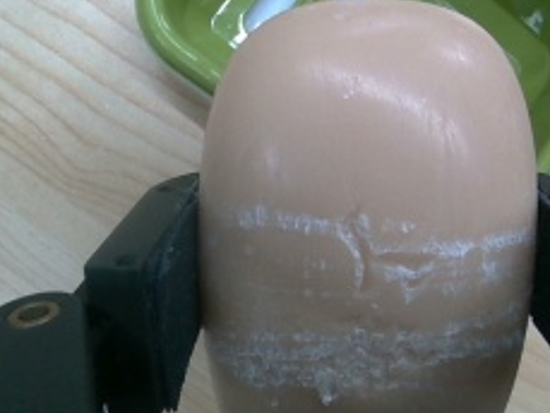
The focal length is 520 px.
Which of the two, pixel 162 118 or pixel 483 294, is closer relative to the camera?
pixel 483 294

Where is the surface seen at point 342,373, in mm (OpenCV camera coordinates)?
(10, 25, 77)

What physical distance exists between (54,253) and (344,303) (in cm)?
13.3

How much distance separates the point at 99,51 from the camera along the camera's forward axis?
0.18 meters

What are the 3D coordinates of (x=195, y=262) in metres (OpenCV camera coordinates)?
(-0.013, 0.009, 0.088)

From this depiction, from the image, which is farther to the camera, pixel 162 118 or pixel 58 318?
pixel 162 118

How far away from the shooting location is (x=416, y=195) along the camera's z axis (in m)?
0.07

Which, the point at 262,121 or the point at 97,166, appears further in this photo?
the point at 97,166

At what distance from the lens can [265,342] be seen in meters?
0.08

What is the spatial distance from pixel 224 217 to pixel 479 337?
43 mm

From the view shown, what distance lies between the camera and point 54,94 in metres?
0.18

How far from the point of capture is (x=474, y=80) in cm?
7.5

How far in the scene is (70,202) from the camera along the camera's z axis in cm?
17.9

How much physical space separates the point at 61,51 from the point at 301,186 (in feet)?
0.44

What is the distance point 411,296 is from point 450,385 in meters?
0.02

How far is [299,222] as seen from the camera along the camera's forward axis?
75 mm

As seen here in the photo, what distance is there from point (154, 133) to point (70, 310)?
0.12 m

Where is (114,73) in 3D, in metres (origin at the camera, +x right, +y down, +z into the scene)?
(-0.052, -0.044, 0.177)

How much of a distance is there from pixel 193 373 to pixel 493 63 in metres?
0.15

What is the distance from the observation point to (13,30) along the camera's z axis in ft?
0.58

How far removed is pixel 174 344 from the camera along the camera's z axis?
78 millimetres
